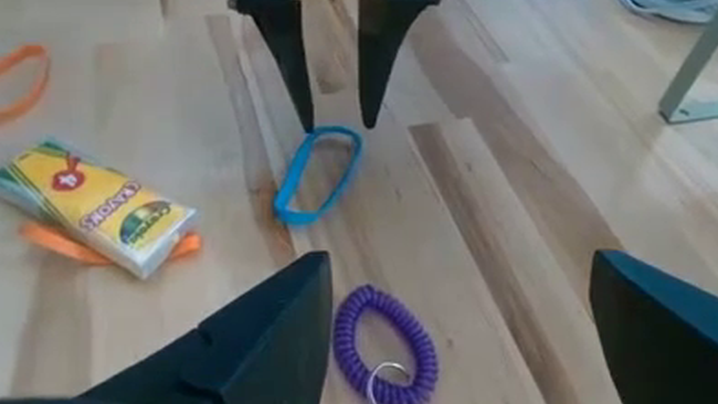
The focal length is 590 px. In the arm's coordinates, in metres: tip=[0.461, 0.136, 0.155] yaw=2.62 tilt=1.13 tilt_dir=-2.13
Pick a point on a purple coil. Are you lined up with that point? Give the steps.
Purple coil: at (399, 399)
Where the gripper would land, going straight down: below the image
Gap right in the image ≈ -0.006 m
Gap up in the image ≈ 0.042 m
Image right, in the arm's axes = (cos(yaw), sin(yaw)) = (cos(2.62), sin(2.62)) = (-0.867, 0.498)
Image up, in the arm's axes = (-sin(yaw), cos(yaw)) = (-0.498, -0.867)
Move = gap right × image right + gap up × image up = -0.006 × (-0.867, 0.498) + 0.042 × (-0.498, -0.867) = (-0.016, -0.039) m
New position = tip + move = (0.461, 0.136) + (-0.016, -0.039) = (0.445, 0.097) m
Length of the move = √((-0.016)² + (-0.039)²) = 0.042 m
Lined up (within 0.02 m)? 0.042 ≥ 0.02, so no
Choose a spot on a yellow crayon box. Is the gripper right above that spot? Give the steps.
Yellow crayon box: at (53, 181)
Where the gripper would land, going straight down: below the image
Gap right in the image ≈ -0.177 m
Gap up in the image ≈ 0.130 m
Image right, in the arm's axes = (cos(yaw), sin(yaw)) = (cos(2.62), sin(2.62)) = (-0.867, 0.498)
Image up, in the arm's axes = (-sin(yaw), cos(yaw)) = (-0.498, -0.867)
Move = gap right × image right + gap up × image up = -0.177 × (-0.867, 0.498) + 0.130 × (-0.498, -0.867) = (0.089, -0.201) m
New position = tip + move = (0.461, 0.136) + (0.089, -0.201) = (0.550, -0.065) m
Length of the move = √(0.089² + (-0.201)²) = 0.220 m
Lined up (within 0.02 m)? 0.220 ≥ 0.02, so no
